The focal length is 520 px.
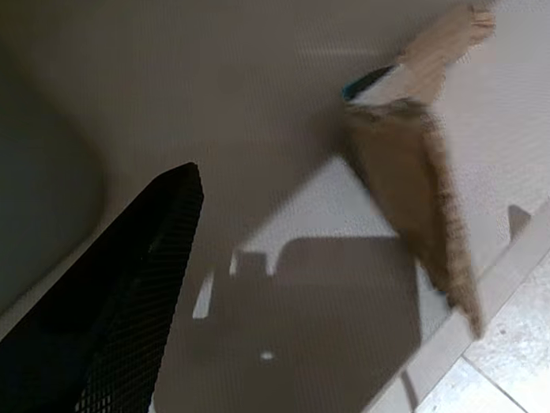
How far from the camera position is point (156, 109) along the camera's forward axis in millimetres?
244

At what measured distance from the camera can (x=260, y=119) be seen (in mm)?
230

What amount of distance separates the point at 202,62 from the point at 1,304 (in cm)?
13.2

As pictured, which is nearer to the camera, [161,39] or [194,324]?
[194,324]

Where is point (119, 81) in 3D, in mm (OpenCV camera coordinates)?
(-72, -59, 255)

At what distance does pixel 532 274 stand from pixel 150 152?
52.2 cm

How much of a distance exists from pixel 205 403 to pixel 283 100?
129mm

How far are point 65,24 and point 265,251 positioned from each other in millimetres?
171

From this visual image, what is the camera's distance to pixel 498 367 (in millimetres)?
550

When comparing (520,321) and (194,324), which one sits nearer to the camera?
(194,324)

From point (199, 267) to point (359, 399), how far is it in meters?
0.08

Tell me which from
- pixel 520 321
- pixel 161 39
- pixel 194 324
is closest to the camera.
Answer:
pixel 194 324

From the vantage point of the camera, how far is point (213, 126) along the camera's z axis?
0.23m

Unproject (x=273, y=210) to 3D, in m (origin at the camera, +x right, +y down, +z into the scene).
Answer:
(0.000, 0.002, 0.207)

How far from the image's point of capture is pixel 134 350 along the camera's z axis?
0.291 feet

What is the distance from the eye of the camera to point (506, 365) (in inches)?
21.60

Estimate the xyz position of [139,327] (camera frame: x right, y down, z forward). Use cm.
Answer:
(-2.3, 2.0, 9.1)

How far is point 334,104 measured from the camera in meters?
0.22

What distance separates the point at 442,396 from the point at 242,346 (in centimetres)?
44.7

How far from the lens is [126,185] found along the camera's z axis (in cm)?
22.6

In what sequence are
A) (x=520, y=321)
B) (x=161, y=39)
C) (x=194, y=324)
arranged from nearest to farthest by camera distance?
(x=194, y=324)
(x=161, y=39)
(x=520, y=321)

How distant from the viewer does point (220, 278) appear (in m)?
0.20
